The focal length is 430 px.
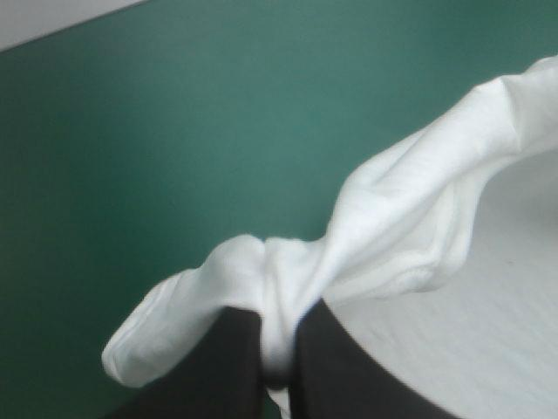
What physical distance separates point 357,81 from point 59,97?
0.757 feet

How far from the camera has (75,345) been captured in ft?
0.915

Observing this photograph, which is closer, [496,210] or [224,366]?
[224,366]

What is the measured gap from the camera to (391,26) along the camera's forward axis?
355 millimetres

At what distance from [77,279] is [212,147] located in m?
0.130

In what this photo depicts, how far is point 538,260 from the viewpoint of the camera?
0.296 m

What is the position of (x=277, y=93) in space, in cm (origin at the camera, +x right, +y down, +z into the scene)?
(0.2, -7.4, 33.7)

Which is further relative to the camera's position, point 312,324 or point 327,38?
point 327,38

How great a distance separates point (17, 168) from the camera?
1.046ft

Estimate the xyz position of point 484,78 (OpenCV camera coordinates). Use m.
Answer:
(0.164, -0.086, 0.342)

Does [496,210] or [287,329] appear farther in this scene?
[496,210]

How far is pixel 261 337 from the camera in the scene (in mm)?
86

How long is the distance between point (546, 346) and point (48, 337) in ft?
1.042

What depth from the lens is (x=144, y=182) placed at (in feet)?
1.033

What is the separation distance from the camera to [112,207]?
0.308 meters

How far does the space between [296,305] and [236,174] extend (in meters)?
0.227

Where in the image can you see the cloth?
(410, 218)

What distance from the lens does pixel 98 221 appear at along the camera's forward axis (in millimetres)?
305
